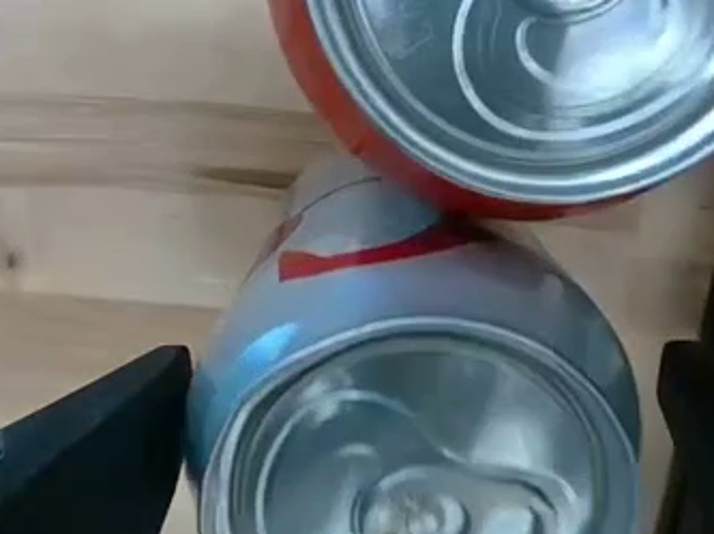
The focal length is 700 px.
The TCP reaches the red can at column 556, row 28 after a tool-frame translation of 0.008 m right, 0.053 m up and 0.022 m back.
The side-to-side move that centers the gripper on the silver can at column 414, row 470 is 0.006 m left.
